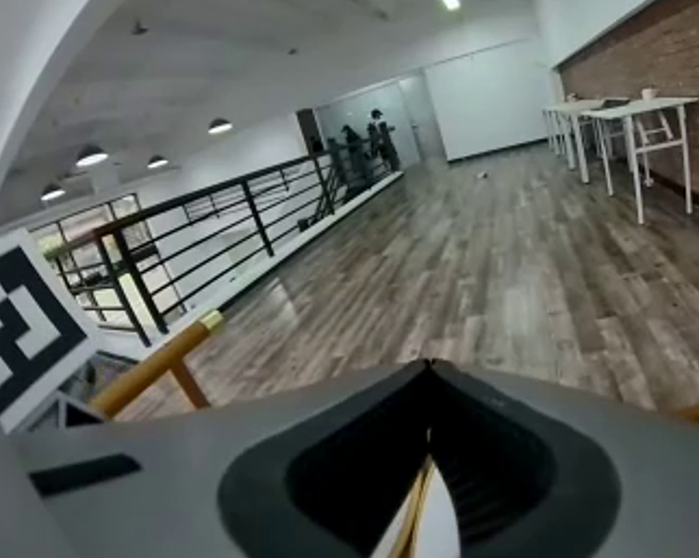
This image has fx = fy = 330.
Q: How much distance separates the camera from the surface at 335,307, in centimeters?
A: Somewhere near 225.1 cm.
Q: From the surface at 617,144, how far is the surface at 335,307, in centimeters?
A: Around 332.2 cm.
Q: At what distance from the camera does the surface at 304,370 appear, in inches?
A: It's 67.6 in away.
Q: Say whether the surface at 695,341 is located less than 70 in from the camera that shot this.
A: yep
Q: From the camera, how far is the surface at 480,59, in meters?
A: I'd estimate 3.915 m.
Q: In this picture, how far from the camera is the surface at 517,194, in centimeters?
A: It's roughly 293.8 cm from the lens.
